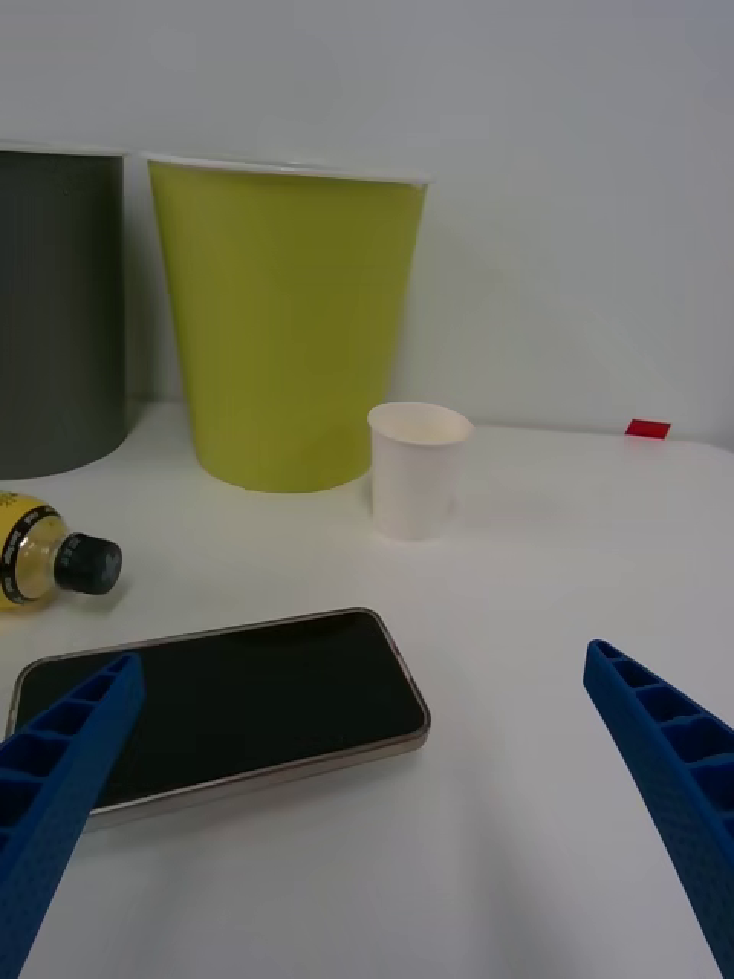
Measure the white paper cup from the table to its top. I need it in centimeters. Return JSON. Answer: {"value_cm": 8.3}
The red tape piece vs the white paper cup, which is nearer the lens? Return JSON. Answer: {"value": "white paper cup"}
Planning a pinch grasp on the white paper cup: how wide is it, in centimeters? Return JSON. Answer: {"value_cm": 6.0}
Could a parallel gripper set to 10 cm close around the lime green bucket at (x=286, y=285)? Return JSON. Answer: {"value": false}
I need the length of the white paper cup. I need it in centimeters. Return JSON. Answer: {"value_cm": 9.8}
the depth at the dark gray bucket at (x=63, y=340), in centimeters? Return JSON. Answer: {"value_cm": 42.5}
